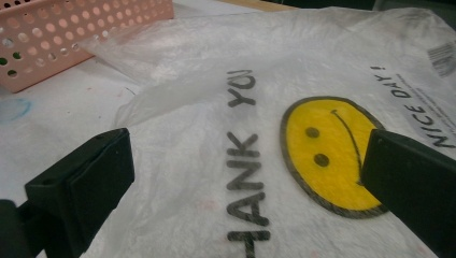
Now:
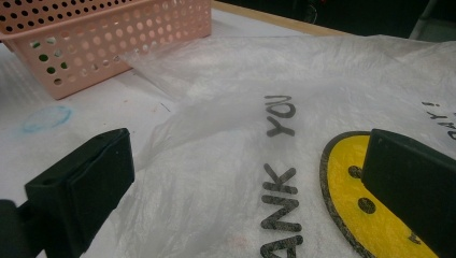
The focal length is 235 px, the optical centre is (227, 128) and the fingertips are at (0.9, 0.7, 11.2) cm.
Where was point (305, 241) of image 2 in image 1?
[267, 196]
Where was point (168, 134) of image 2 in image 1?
[132, 113]
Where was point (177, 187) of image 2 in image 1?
[143, 160]
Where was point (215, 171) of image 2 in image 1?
[180, 142]
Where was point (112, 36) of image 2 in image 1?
[67, 22]
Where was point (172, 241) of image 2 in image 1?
[142, 209]
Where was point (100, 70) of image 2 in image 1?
[58, 59]
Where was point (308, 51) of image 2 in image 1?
[266, 26]
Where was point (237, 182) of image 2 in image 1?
[201, 150]
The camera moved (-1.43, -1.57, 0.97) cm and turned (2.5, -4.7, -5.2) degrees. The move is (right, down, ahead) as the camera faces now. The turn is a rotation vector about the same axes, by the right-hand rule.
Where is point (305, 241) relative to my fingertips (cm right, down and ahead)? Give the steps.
Same point in image 1: (267, 196)
Lens distortion: small
With the camera's turn undone = (267, 196) rotated by (-2.5, 4.7, 5.2) degrees = (281, 213)
Parallax in y = 213 − 241 = -28 px
Pixels from centre = 213 − 128 = 85 px
Depth = (focal length × move down − pixels from centre × move ahead) / parallax = (235 × (-1.57) − 85 × 0.97) / (-28) = (-368.95 − 82.45) / (-28) = -451.4 / (-28) = 16.1 cm
Right of the camera = (x − centre x) × depth / focal length = (305 − 227) × 16.1 / 235 = 5.3 cm
Down from the camera = (y − centre y) × depth / focal length = (241 − 128) × 16.1 / 235 = 7.7 cm
Offset = (right, down, depth) − fingertips = (5.3, 7.7, 16.1) − (0.9, 0.7, 11.2) = (4.4, 7.0, 4.9) cm
Between the fingers? no
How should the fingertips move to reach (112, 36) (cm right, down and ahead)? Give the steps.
Same point in image 1: (67, 22)
Lens distortion: small
With the camera's turn undone = (67, 22) rotated by (-2.5, 4.7, 5.2) degrees = (105, 27)
Parallax in y = 27 − 36 = -9 px, too small to triangulate
Depth by eye ≈ 28.9 cm
Right of the camera ≈ -14.3 cm
Down from the camera ≈ -11.6 cm
Offset = (right, down, depth) − fingertips = (-14.3, -11.6, 28.9) − (0.9, 0.7, 11.2) = (-15.2, -12.3, 17.7) cm
Between the fingers? no
